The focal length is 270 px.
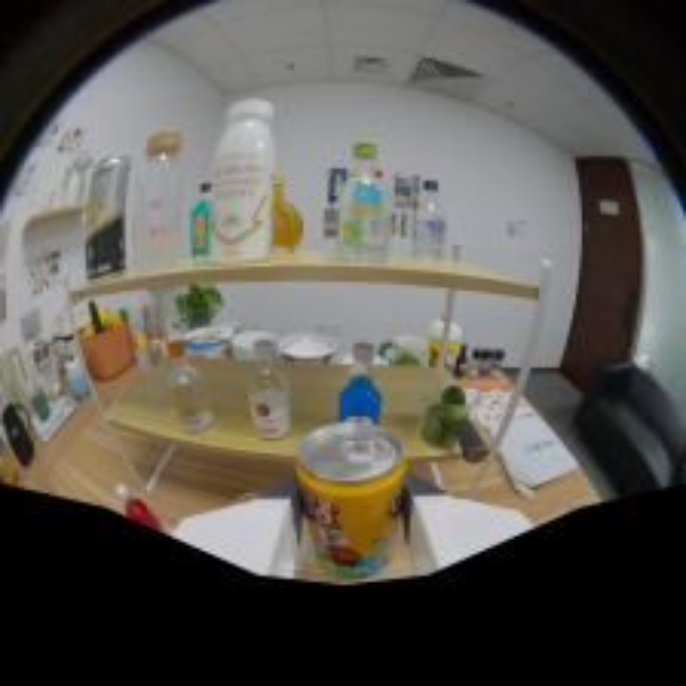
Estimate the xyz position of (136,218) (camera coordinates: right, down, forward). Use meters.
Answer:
(-0.187, -0.114, 0.164)

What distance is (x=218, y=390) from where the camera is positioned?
0.327 meters

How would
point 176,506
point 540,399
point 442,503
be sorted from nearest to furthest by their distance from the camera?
point 442,503
point 176,506
point 540,399

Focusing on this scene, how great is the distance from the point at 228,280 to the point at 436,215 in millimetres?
225

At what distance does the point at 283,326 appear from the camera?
2124 mm

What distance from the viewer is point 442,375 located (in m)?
0.388

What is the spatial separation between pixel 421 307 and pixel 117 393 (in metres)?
2.022

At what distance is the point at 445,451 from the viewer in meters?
0.237

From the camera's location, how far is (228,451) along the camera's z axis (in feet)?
0.768

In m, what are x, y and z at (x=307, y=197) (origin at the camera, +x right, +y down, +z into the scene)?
(-0.260, -1.086, 1.747)

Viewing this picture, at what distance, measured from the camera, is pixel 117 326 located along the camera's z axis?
1.914 feet

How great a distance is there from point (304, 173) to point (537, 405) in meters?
2.608

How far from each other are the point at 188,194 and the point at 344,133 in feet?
4.024

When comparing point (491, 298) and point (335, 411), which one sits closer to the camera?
point (335, 411)

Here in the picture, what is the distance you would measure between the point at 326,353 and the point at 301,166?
5.536ft

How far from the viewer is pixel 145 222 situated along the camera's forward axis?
0.543 feet

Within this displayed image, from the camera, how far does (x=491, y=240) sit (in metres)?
1.835

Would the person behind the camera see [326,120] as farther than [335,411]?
Yes

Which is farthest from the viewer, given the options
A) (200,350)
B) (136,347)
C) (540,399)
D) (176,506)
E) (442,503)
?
(540,399)

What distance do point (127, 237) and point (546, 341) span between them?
3459mm

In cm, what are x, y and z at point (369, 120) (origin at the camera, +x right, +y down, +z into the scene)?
(19.9, -172.8, 149.8)

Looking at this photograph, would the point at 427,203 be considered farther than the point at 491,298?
No

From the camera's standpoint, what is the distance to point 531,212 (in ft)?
5.597
